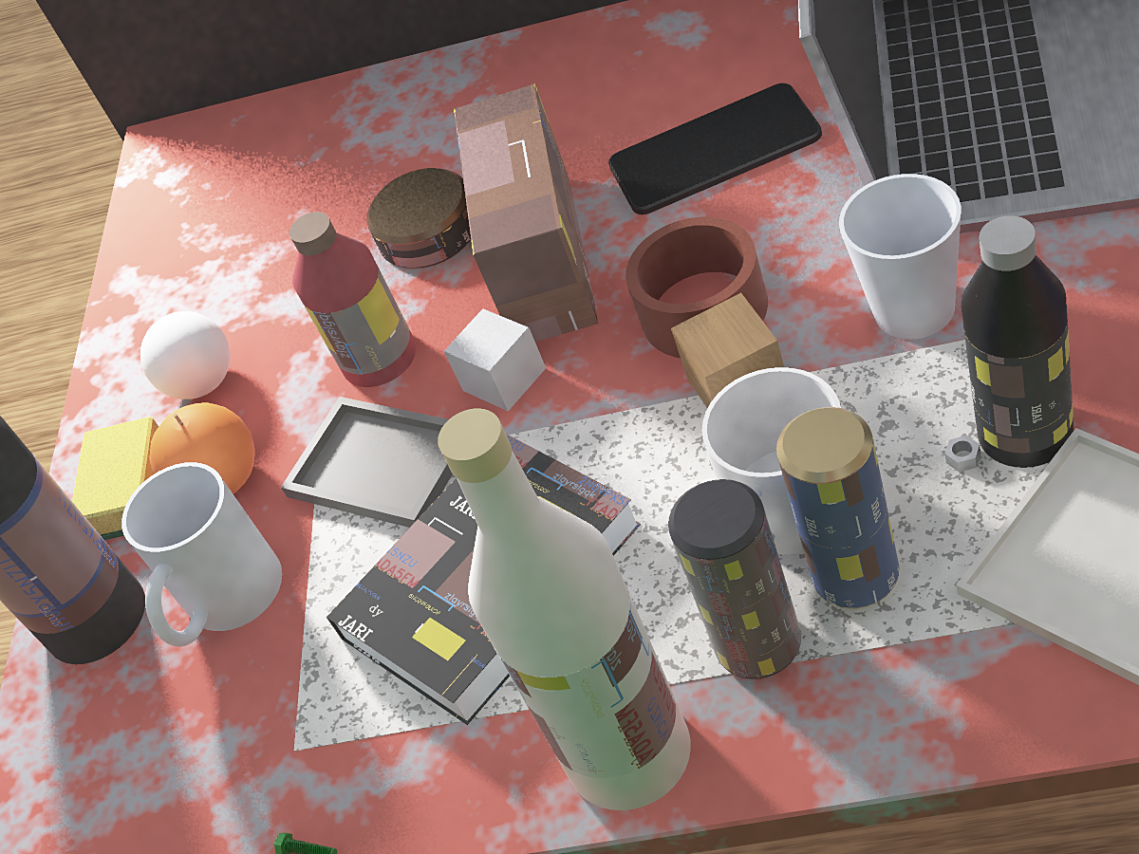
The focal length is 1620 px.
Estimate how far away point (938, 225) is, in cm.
108.0
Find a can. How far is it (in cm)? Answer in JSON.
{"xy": [420, 218], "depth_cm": 126.1}
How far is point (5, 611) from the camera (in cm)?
211.6
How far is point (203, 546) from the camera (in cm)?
103.5
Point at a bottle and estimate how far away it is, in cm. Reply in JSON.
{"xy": [1017, 348], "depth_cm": 92.4}
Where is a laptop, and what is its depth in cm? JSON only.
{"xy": [987, 99], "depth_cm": 120.7}
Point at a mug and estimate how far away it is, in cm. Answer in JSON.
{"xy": [206, 564], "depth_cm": 104.5}
